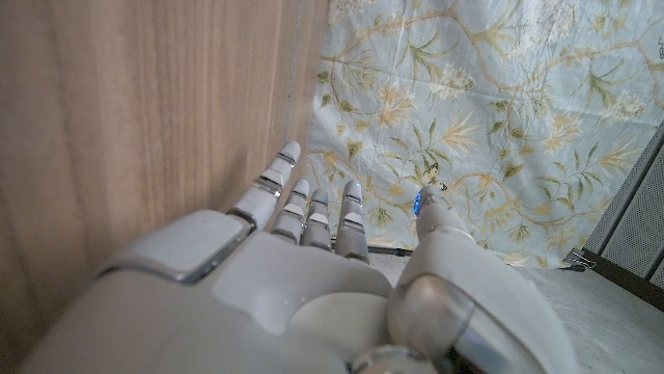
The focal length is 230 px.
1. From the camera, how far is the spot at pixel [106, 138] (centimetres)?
About 7.8 cm.
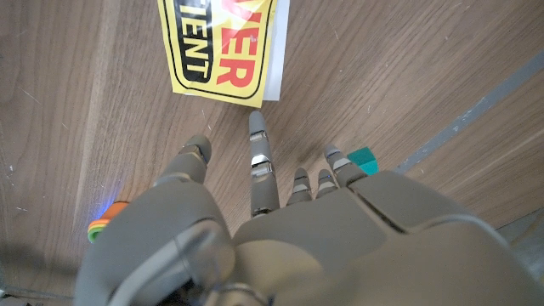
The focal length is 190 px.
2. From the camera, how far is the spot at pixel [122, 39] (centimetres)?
About 17.1 cm.
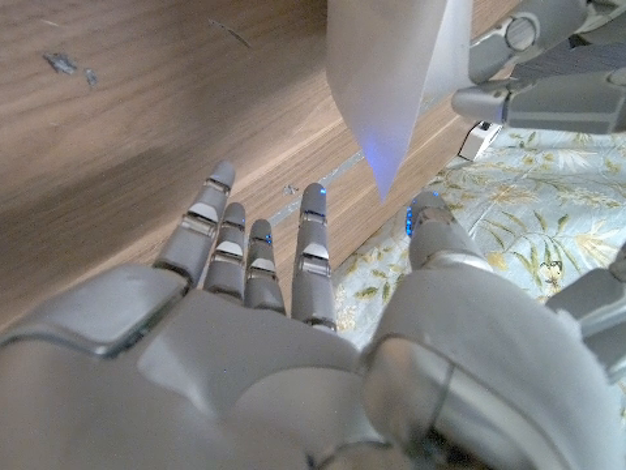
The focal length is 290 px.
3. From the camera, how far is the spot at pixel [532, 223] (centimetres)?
About 64.0 cm.
